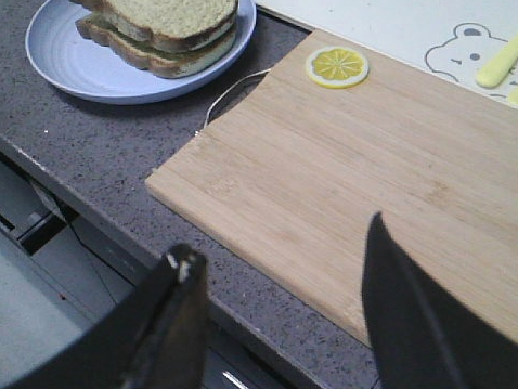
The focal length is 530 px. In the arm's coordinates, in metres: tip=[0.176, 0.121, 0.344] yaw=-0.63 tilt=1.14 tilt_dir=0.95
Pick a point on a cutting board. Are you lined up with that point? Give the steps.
Cutting board: pixel (415, 179)
Going straight down, the gripper lands: below the image
Gap right in the image ≈ 0.097 m
Gap up in the image ≈ 0.200 m
Image right, in the arm's axes = (cos(yaw), sin(yaw)) = (cos(-0.63), sin(-0.63)) = (0.808, -0.589)
Image up, in the arm's axes = (-sin(yaw), cos(yaw)) = (0.589, 0.808)
Move = gap right × image right + gap up × image up = 0.097 × (0.808, -0.589) + 0.200 × (0.589, 0.808) = (0.196, 0.104) m
Goal = tip + move = (0.176, 0.121) + (0.196, 0.104) = (0.372, 0.225) m
Distance to move = √(0.196² + 0.104²) = 0.222 m
Lined up (within 0.02 m)? 0.222 ≥ 0.02, so no
